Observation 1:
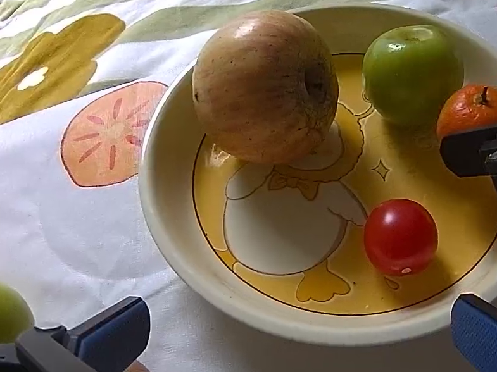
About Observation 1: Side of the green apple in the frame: right.
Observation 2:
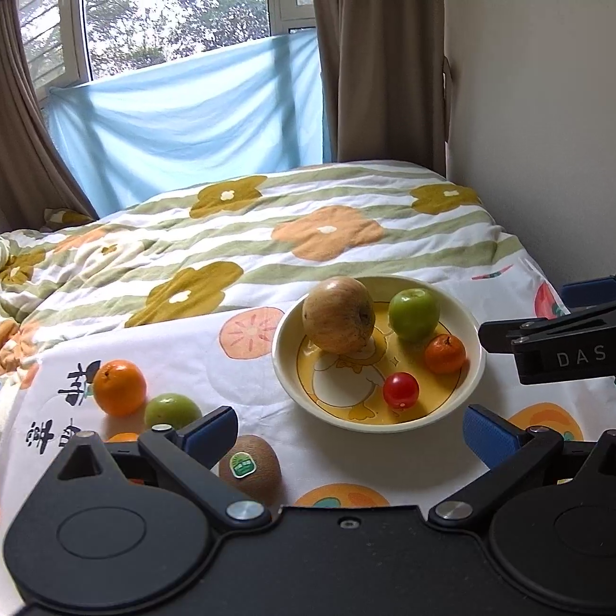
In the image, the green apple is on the right.
